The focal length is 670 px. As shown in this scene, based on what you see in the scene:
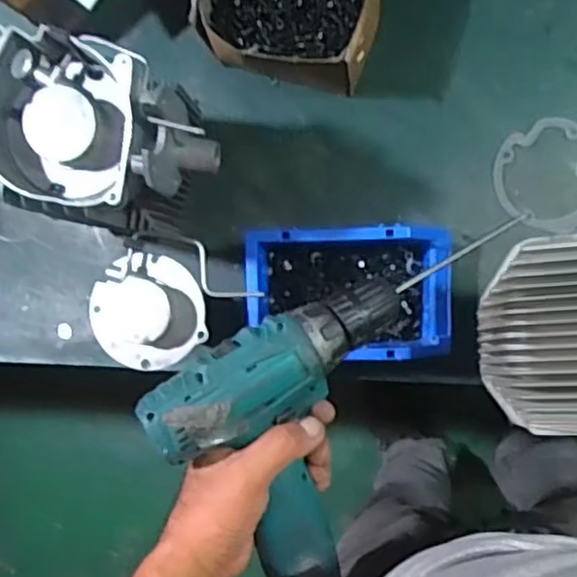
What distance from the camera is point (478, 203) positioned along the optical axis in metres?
0.626

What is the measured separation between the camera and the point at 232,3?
1.991 ft

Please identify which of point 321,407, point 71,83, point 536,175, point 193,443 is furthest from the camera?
point 536,175

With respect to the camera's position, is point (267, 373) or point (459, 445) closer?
point (267, 373)

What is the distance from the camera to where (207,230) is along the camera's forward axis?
659 millimetres

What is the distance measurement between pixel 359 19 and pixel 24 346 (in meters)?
0.454

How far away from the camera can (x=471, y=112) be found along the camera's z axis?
2.081 ft

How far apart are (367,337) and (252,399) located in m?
0.088

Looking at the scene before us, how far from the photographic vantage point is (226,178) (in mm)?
663

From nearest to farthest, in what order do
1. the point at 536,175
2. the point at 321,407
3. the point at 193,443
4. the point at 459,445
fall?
the point at 193,443 → the point at 321,407 → the point at 536,175 → the point at 459,445

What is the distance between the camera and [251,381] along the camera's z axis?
1.347 ft

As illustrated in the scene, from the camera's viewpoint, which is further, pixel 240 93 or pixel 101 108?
pixel 240 93

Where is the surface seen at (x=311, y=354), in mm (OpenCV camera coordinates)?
(15, 42, 422)

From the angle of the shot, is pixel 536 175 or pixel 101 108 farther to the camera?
pixel 536 175

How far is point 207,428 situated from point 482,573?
0.583 feet

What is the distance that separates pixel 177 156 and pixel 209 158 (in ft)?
0.077

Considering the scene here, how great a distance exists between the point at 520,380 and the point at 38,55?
0.413 m

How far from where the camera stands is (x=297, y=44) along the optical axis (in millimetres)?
599

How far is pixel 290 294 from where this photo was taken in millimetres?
624

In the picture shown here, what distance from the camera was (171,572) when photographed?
395 millimetres

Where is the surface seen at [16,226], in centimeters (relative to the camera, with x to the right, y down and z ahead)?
(-27.9, -6.2, 70.9)

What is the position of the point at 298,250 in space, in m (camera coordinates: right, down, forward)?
(0.010, -0.034, 0.620)

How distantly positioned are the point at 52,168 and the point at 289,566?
0.329m
